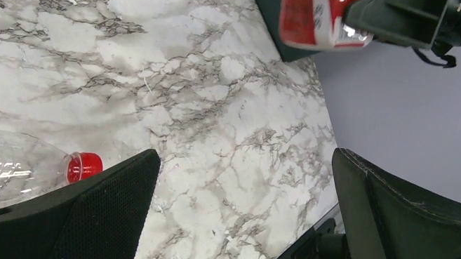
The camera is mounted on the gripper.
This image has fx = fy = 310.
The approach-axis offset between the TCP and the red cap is 0.053m.
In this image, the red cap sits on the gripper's left.
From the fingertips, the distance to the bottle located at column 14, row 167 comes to 0.228m.
